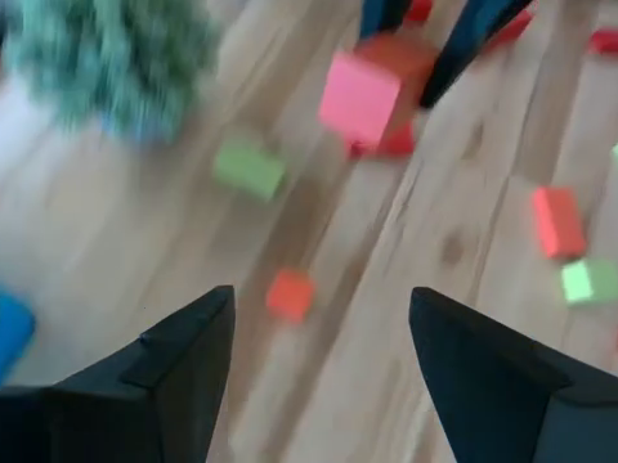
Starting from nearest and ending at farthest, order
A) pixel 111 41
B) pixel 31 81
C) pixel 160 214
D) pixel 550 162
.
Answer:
pixel 111 41
pixel 31 81
pixel 160 214
pixel 550 162

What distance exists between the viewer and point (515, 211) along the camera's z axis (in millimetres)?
398

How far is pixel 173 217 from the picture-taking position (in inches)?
14.23

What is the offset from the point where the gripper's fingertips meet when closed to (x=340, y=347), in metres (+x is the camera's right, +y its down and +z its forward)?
(0.020, 0.075, 0.229)

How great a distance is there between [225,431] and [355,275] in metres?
0.16

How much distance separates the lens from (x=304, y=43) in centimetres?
44.1

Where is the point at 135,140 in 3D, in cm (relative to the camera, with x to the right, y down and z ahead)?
(-16.2, -8.5, 38.3)

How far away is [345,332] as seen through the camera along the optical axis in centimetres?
34.4

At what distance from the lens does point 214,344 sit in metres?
0.08

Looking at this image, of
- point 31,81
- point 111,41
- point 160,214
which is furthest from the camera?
point 160,214

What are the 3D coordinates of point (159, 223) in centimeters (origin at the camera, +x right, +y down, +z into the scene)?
(-13.1, -0.7, 35.9)

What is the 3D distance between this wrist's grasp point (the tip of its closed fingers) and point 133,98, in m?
0.23

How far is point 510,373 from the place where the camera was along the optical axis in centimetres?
6.7

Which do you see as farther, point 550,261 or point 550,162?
point 550,162

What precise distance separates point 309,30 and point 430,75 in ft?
1.00

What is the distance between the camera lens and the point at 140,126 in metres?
0.31

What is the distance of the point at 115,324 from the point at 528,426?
32.7 centimetres

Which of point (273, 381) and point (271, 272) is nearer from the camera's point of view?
point (273, 381)

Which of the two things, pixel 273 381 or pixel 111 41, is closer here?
pixel 111 41

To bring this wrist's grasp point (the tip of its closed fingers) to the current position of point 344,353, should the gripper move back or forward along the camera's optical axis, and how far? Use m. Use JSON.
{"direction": "forward", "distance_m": 0.228}

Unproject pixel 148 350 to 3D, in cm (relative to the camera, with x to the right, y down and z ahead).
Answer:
(-2.7, 2.0, 6.9)

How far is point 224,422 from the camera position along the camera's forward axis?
12.27 inches

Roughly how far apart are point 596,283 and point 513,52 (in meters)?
0.27

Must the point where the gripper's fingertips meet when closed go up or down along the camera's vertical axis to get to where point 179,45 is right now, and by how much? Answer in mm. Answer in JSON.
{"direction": "up", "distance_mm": 154}

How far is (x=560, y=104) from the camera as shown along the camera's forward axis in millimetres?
446

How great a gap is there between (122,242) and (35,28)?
16.7 centimetres
